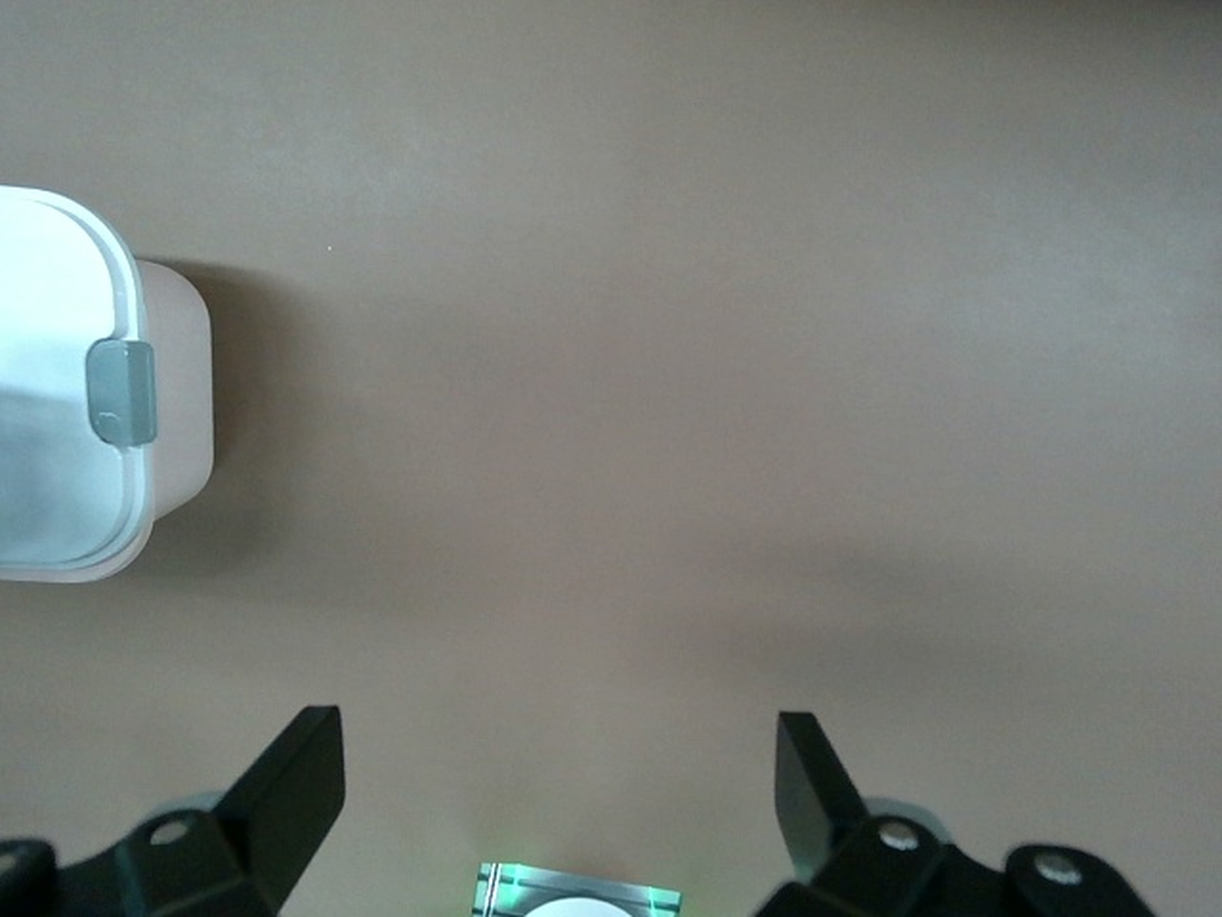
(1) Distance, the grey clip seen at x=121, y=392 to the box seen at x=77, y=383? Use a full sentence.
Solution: The estimated distance from the box seen at x=77, y=383 to the grey clip seen at x=121, y=392 is 1.0in.
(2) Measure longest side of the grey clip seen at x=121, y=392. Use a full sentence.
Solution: In the real world, the longest dimension of the grey clip seen at x=121, y=392 is about 2.6in.
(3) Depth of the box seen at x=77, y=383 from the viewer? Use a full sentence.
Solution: Looking through the camera, the box seen at x=77, y=383 is about 17.5in away.
